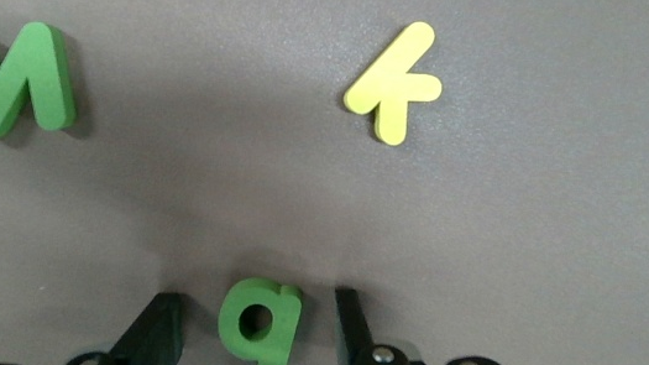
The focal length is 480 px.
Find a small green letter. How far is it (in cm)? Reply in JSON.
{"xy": [265, 343], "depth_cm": 14.6}
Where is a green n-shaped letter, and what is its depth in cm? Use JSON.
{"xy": [33, 71], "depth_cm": 13.7}
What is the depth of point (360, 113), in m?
0.14
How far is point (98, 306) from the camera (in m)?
0.15
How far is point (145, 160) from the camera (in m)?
0.15
